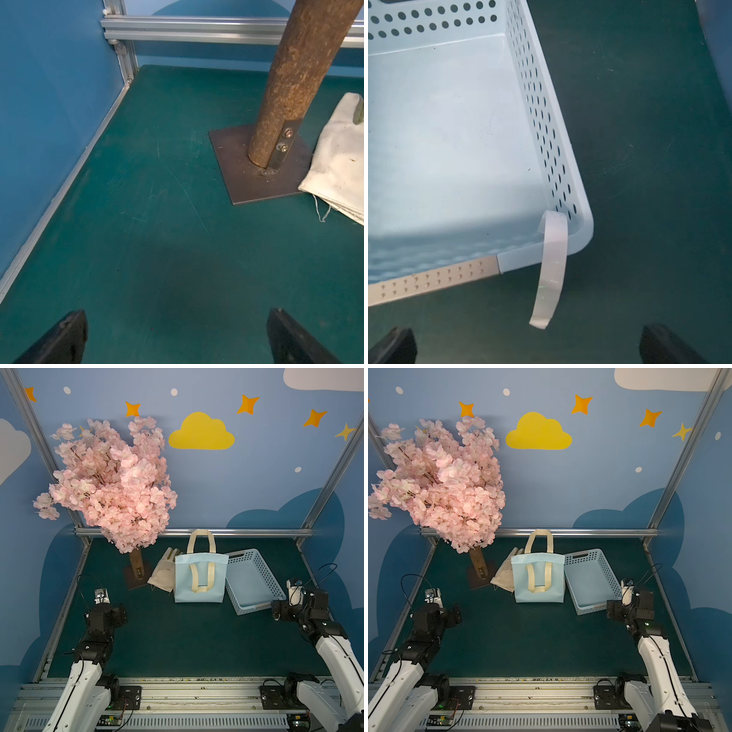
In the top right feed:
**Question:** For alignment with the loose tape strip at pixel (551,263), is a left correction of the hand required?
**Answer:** No

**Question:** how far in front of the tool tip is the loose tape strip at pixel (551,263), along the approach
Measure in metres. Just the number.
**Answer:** 0.063

